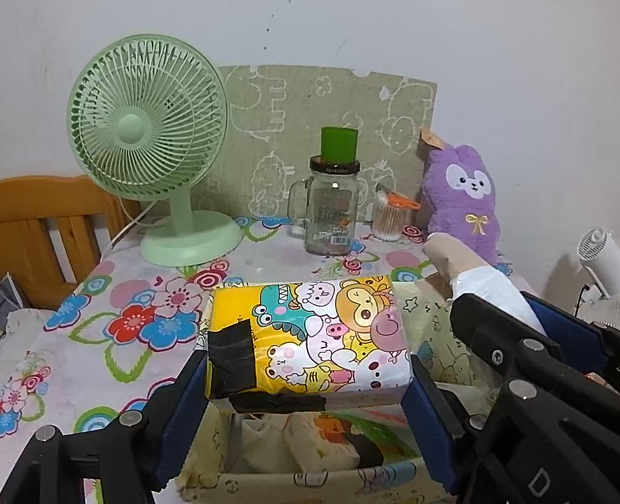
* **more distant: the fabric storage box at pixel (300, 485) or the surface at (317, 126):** the surface at (317, 126)
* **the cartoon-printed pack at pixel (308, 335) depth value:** 0.11 m
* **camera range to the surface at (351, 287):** 0.12 m
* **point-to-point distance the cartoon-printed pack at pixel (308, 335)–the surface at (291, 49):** 0.51 m
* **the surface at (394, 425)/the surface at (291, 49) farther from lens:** the surface at (291, 49)
